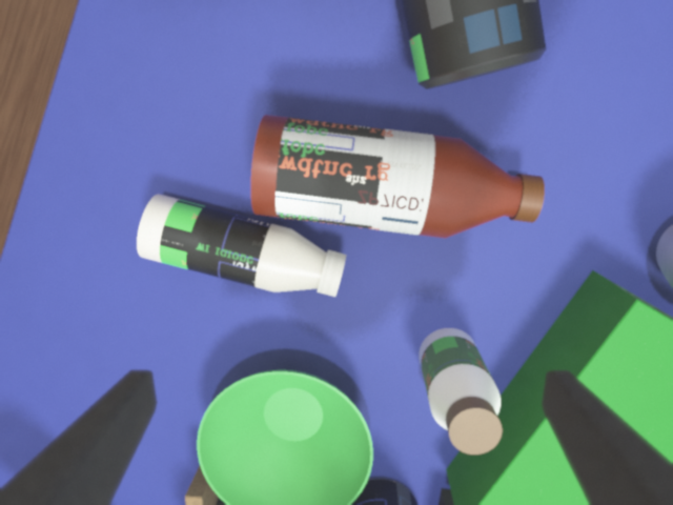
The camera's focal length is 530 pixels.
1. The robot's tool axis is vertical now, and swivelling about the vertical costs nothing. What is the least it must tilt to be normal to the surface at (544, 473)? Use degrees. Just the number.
0
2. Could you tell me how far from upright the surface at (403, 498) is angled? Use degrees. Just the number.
0
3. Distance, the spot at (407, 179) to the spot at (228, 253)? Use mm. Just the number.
124
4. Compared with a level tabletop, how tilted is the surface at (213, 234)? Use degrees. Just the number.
30
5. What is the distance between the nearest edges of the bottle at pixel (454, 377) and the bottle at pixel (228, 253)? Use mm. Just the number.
78
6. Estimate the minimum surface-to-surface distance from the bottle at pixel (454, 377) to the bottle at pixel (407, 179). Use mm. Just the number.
77
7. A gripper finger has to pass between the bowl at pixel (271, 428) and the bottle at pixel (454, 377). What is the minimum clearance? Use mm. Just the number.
46
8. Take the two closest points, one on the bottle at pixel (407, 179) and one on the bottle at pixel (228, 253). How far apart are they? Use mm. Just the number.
8
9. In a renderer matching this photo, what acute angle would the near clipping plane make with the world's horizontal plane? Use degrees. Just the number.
15
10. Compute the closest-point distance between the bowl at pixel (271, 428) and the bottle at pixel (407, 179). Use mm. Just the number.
102
